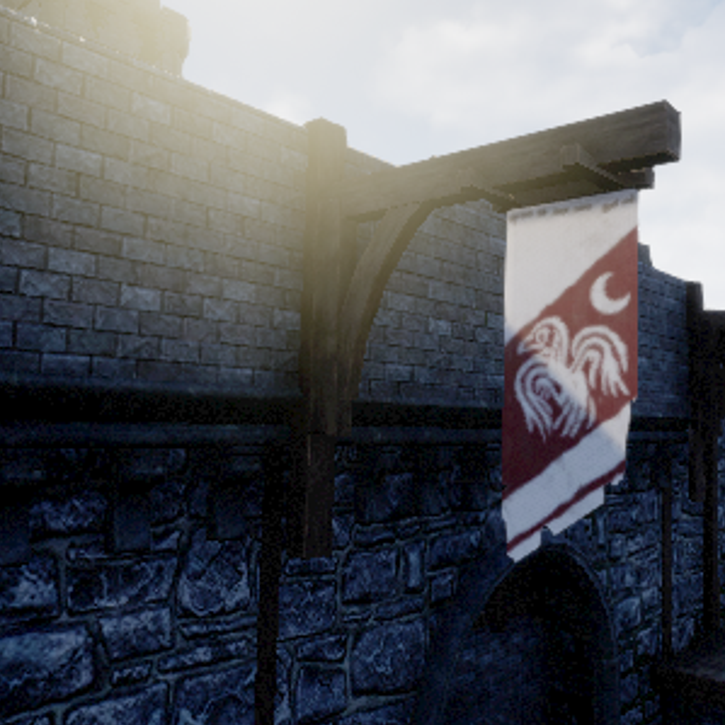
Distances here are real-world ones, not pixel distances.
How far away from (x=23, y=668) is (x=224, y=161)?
425cm

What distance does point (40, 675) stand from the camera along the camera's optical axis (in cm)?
579

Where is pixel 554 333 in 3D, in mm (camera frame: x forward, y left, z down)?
(6003, -1468, -226)

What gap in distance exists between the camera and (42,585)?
581 cm

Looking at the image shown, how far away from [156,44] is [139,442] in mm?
37241

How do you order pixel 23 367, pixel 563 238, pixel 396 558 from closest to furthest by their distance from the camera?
pixel 23 367
pixel 563 238
pixel 396 558

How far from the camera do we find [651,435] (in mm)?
13362

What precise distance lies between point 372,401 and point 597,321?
8.95ft

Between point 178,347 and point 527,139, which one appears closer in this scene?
point 527,139

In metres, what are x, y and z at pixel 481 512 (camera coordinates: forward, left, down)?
(10.25, -1.55, 1.97)

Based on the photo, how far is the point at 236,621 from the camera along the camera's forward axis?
7.17 metres

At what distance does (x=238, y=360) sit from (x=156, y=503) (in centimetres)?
139

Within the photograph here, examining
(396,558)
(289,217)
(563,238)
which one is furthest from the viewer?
(396,558)

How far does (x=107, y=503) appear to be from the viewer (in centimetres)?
619

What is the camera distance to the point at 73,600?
19.7 feet

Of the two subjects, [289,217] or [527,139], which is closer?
[527,139]

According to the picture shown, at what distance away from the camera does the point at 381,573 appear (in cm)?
875

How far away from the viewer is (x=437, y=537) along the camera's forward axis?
9532 millimetres

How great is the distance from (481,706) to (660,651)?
454 centimetres

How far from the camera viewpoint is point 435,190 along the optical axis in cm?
623

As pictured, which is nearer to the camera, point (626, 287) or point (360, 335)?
point (626, 287)

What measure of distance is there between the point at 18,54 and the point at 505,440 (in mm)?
4547

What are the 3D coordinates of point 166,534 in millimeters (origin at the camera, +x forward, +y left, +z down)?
(6622, 1684, 1469)
